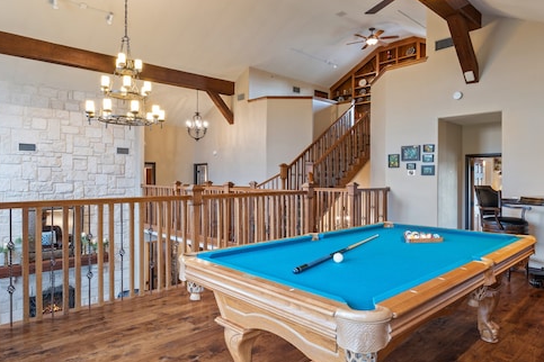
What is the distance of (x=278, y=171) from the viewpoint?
9106 mm

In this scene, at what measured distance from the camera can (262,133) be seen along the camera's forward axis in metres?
9.14

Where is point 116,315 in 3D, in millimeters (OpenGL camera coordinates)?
(-1320, -1143, -3005)

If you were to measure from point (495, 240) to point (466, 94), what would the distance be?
3625mm

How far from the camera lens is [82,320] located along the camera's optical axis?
9.48ft

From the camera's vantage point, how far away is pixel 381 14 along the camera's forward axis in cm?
798

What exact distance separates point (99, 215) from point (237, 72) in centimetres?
735

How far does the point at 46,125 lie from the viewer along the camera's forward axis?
743 cm

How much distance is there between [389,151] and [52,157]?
22.6 ft

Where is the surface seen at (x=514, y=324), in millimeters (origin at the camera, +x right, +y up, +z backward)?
(1990, -1179, -2868)

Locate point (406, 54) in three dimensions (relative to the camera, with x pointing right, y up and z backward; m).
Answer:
(4.21, 3.98, -10.91)

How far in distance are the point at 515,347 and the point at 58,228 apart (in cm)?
820

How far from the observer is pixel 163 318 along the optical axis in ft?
9.61

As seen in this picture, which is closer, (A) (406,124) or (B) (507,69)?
(B) (507,69)

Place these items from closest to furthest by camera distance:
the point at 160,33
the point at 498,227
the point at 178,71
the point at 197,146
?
the point at 498,227 → the point at 160,33 → the point at 178,71 → the point at 197,146

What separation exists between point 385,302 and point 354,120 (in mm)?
8804

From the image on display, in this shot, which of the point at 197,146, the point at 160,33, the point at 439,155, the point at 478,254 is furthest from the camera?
the point at 197,146

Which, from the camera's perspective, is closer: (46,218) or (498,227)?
(498,227)

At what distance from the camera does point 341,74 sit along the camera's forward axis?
11885 millimetres

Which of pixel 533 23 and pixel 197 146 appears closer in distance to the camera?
pixel 533 23

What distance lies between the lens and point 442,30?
18.7 ft

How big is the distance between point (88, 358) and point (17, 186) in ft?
20.5

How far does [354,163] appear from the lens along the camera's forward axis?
7982mm
